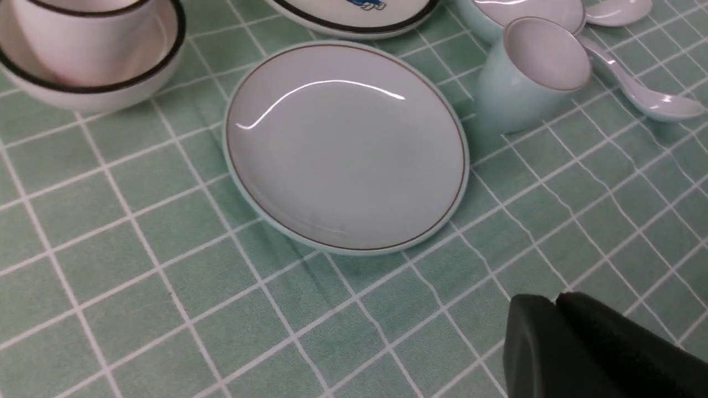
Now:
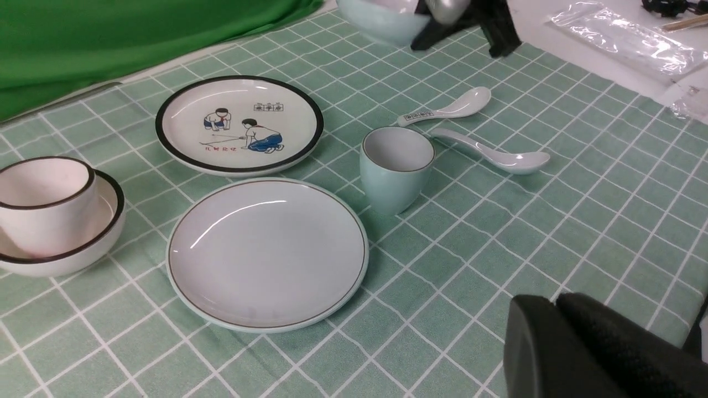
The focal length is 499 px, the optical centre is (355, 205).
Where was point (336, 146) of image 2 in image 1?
[447, 22]
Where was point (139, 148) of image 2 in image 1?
out of view
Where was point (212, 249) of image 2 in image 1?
[278, 123]
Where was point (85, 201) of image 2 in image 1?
[136, 21]
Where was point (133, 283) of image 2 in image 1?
[176, 143]
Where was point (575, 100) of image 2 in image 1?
out of view
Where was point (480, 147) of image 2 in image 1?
[618, 73]
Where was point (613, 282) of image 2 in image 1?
out of view
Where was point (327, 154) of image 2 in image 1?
[434, 30]
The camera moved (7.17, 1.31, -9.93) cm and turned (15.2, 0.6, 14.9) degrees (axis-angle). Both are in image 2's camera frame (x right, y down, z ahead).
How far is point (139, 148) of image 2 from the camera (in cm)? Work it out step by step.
Same point in image 1: out of view, so can't triangulate
Depth by eye ≈ 56.4 cm
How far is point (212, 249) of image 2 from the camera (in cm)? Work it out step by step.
Same point in image 1: (278, 123)
Lens distortion: small
With the camera's turn undone = (278, 123) rotated by (-15.2, -0.6, -14.9) degrees = (272, 278)
Parallax in x = 272 - 212 = 60 px
Pixels from centre = 272 - 355 = -83 px
Depth = (focal length × move right - pixels from centre × move ahead) / parallax = (499 × 7.17 - (-83) × (-9.93)) / 60 = (3577.83 - 824.19) / 60 = 2753.64 / 60 = 45.9 cm
